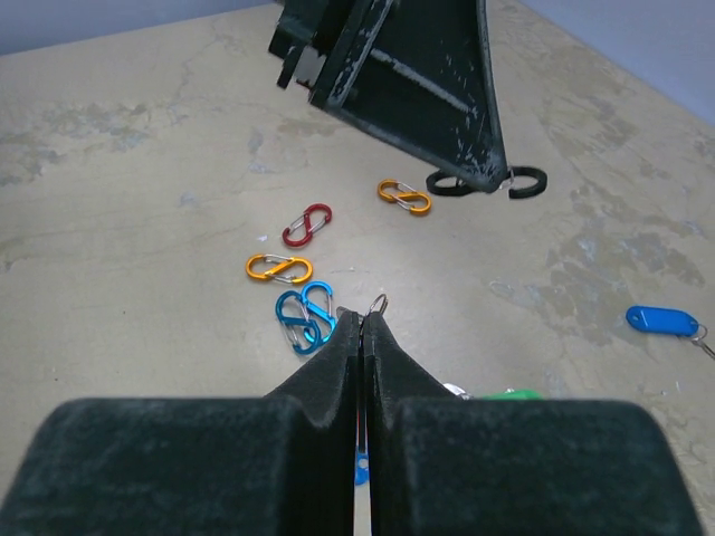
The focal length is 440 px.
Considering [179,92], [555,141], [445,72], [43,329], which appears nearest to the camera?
[445,72]

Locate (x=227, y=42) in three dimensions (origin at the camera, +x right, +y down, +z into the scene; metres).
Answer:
(-0.173, -0.290, 0.546)

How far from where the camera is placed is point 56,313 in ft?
1.031

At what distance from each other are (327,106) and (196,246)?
248 mm

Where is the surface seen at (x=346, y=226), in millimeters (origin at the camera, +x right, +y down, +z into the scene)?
(-15, -40, 368)

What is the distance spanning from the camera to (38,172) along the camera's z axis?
40.2cm

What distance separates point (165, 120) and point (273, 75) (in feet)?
0.436

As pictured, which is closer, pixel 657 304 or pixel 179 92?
pixel 657 304

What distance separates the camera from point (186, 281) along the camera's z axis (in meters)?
0.332

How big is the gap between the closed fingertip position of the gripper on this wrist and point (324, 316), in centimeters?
16.3

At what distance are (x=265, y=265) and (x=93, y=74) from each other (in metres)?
0.363

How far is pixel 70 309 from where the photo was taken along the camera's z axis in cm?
31.6

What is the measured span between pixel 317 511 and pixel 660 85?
0.645 meters

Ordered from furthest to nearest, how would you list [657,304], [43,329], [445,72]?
[657,304], [43,329], [445,72]

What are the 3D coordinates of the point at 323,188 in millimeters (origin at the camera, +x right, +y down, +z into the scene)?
(-37, -77, 394)

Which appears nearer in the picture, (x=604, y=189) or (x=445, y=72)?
(x=445, y=72)

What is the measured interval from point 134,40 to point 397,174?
407mm

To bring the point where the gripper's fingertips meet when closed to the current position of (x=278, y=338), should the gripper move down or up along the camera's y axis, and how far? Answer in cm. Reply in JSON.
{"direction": "down", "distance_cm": 2.9}

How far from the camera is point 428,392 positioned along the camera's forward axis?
0.080 metres

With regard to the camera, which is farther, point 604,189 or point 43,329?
point 604,189

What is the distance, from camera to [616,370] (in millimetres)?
295

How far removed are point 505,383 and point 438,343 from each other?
5.1cm

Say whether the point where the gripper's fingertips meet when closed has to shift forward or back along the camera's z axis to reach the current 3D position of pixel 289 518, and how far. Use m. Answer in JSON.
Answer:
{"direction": "back", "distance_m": 0.114}

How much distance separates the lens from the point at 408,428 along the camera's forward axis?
0.110ft

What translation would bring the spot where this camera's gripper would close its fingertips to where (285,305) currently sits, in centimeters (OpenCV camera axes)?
(-5.7, 0.7, 17.1)

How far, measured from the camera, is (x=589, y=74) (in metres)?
0.517

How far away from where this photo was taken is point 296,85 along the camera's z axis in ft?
1.611
